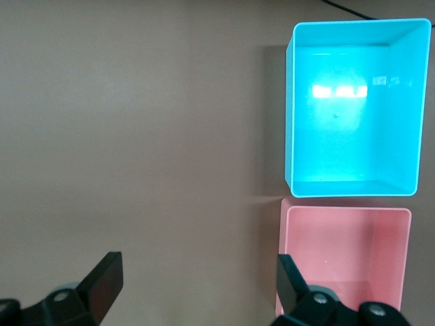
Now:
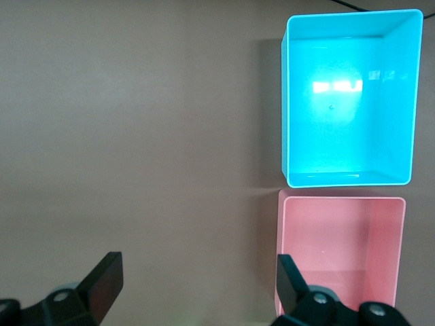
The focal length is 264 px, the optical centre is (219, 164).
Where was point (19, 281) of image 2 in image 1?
[14, 287]
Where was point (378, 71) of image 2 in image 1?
[383, 80]
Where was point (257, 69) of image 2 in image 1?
[262, 76]
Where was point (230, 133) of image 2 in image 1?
[233, 140]
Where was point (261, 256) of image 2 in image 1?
[262, 265]
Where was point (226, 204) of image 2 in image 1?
[228, 211]
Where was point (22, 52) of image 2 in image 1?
[24, 55]
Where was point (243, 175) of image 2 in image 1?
[246, 183]
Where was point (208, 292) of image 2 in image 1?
[208, 301]
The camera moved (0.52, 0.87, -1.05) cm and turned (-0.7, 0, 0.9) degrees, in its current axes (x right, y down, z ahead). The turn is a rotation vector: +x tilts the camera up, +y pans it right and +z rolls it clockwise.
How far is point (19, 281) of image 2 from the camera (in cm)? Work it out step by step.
Same point in image 1: (14, 287)
Lens distortion: small
With the camera's turn undone = (14, 287) rotated by (0.7, 0, -0.9) degrees = (17, 286)
Shift in y = 286 − 281 = 5 px, too small to triangulate
Depth by eye ≈ 68.1 cm
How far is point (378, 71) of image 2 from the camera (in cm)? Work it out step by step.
Same point in image 1: (383, 80)
Lens distortion: small
With the camera's turn undone = (383, 80) rotated by (0.7, 0, -0.9) degrees = (382, 74)
Shift in x = 382 − 378 = 4 px, too small to triangulate
Depth by eye ≈ 57.8 cm
